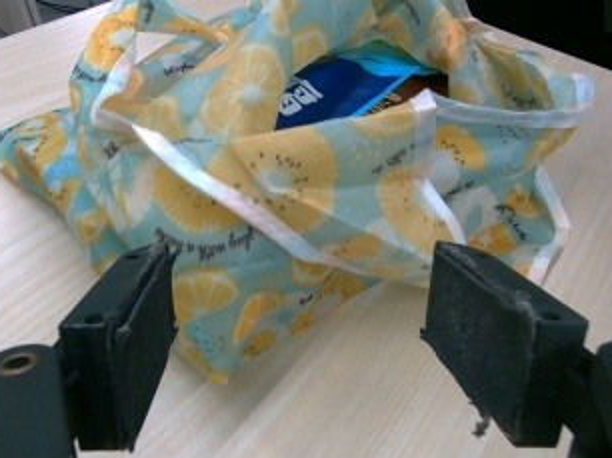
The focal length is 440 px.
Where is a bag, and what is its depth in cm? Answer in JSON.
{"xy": [305, 213], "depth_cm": 15.4}
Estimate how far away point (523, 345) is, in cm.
7.0
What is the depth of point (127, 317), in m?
0.07
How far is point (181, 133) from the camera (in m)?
0.19
